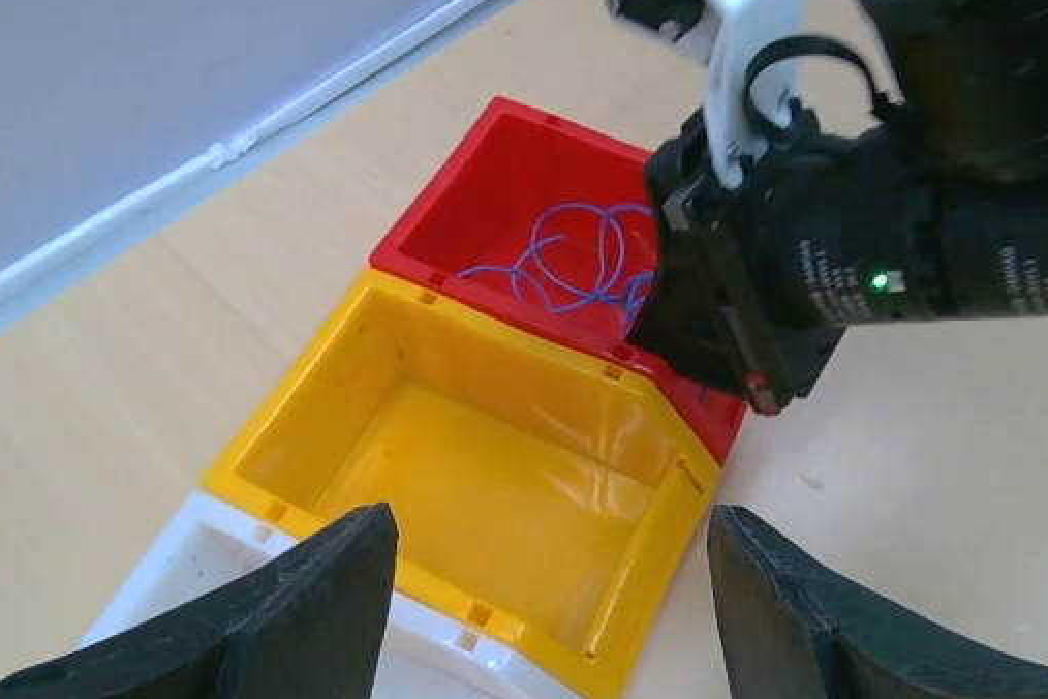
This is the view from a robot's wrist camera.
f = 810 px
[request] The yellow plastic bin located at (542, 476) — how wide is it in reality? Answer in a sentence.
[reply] The true width of the yellow plastic bin located at (542, 476) is 4.7 inches.
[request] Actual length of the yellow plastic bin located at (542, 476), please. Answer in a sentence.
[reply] Judging from the image, the yellow plastic bin located at (542, 476) is about 7.1 inches long.
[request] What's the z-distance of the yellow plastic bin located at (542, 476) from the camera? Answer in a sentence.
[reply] The distance between the camera and the yellow plastic bin located at (542, 476) comes out to 15.6 inches.
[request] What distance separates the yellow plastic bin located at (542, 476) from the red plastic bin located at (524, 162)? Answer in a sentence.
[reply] A string stretched from the yellow plastic bin located at (542, 476) to the red plastic bin located at (524, 162) would measure 6.4 inches.
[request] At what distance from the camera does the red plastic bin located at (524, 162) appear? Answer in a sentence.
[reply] From the lens, the red plastic bin located at (524, 162) is about 16.5 inches away.
